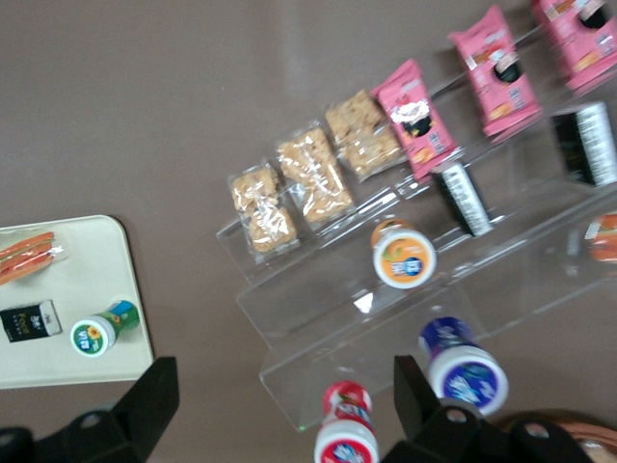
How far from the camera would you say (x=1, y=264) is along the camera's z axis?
51.8cm

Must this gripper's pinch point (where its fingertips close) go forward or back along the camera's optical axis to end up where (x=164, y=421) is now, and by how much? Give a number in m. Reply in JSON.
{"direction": "back", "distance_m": 0.029}

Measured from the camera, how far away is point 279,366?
1.349 ft

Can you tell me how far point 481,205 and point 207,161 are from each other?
35.9 cm

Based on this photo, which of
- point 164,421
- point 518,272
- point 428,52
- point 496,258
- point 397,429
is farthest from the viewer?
point 397,429

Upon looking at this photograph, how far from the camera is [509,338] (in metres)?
0.52

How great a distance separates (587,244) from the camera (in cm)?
35.3

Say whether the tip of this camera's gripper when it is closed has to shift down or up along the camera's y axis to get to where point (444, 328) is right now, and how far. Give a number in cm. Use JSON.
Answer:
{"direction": "down", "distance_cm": 4.0}

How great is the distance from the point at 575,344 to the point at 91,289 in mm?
719

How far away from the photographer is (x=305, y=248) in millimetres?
522

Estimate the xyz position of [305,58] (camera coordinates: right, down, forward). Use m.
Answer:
(-0.010, -0.226, 0.481)

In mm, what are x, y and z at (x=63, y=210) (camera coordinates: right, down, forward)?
(-380, -33, 561)

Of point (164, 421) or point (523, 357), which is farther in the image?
point (523, 357)

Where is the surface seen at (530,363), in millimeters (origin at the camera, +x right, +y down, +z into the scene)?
(310, 187, 524)

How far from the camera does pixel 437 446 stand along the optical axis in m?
0.08

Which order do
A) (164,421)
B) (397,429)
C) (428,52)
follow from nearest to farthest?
(164,421) < (428,52) < (397,429)

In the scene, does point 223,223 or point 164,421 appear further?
point 223,223

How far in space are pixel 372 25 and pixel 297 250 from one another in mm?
308

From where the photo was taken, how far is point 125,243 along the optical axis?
1.821 feet

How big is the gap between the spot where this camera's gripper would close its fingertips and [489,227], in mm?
278

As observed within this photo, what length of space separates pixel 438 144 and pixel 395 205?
0.10 meters

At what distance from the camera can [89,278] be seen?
1.887 ft

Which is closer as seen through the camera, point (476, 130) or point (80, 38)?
point (476, 130)

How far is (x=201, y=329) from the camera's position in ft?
1.88

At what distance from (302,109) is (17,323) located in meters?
0.54

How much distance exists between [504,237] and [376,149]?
0.708 ft

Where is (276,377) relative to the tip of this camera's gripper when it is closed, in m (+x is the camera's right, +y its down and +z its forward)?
(-0.031, 0.108, 0.256)
